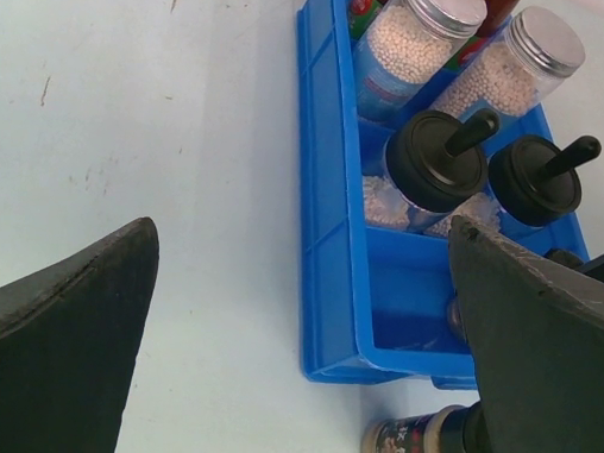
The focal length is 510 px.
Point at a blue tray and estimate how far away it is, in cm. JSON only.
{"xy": [359, 340], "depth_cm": 26.3}
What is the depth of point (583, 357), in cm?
7.7
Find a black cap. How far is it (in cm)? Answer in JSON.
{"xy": [530, 170], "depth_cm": 34.2}
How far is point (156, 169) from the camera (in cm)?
35.4
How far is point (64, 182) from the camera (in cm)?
32.3
